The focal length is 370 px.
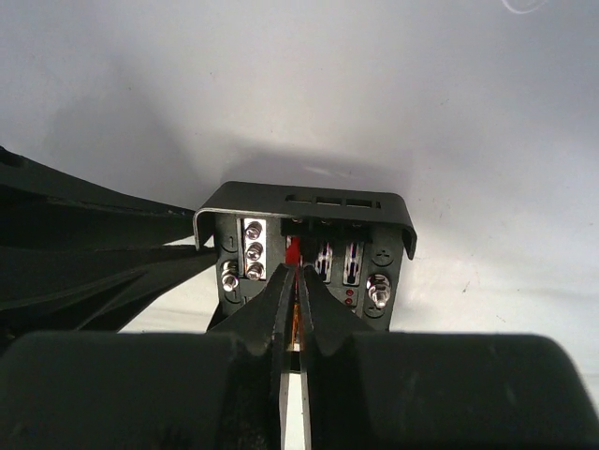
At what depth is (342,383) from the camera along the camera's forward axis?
0.157ft

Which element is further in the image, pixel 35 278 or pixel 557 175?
pixel 557 175

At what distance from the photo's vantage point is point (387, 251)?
6.35 inches

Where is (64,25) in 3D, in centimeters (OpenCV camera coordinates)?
(-10.0, -8.4, 15.2)

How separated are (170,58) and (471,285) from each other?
17.3cm

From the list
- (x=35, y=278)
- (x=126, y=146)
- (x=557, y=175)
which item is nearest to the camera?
(x=35, y=278)

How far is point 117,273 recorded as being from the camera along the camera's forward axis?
12.6 cm

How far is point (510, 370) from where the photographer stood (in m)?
0.032

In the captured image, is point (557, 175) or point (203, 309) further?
point (203, 309)

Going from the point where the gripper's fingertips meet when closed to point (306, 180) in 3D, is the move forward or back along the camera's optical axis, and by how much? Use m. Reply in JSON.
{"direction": "forward", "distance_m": 0.019}

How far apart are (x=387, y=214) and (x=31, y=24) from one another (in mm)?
169

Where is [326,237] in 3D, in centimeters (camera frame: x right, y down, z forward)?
(1.0, 0.4, 15.2)

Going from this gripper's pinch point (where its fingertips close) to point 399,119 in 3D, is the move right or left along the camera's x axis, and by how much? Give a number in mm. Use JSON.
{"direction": "right", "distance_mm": 45}

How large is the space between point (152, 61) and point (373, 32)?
92 mm

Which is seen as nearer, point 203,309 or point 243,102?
point 243,102

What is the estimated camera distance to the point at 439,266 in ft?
0.587

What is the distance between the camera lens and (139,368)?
31 millimetres

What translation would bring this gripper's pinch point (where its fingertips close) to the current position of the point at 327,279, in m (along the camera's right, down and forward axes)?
(0.017, 0.005, 0.017)

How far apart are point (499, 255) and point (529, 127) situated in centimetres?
5.9

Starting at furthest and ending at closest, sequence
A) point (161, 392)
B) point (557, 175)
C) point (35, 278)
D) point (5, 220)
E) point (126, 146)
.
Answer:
point (126, 146)
point (557, 175)
point (5, 220)
point (35, 278)
point (161, 392)

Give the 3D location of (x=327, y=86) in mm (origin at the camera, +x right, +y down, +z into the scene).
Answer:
(10, -57, 149)

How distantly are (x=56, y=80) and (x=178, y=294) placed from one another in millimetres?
121

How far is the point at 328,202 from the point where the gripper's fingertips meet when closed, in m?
0.034

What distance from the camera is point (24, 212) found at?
12.4cm

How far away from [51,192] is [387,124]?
12.8cm

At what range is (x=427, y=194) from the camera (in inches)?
6.43

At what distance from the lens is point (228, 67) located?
0.494 feet
